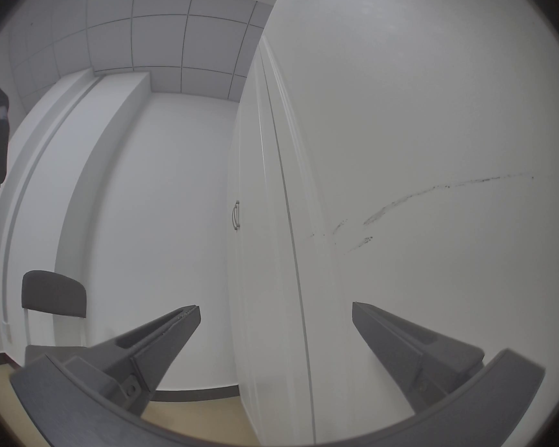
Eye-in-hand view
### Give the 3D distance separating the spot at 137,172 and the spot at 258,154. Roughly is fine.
approx. 1273 mm

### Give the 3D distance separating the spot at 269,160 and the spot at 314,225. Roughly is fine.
approx. 206 mm

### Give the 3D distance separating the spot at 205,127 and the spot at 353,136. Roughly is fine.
approx. 1800 mm

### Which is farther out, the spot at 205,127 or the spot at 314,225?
the spot at 205,127

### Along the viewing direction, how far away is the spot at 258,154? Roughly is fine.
approx. 412 mm

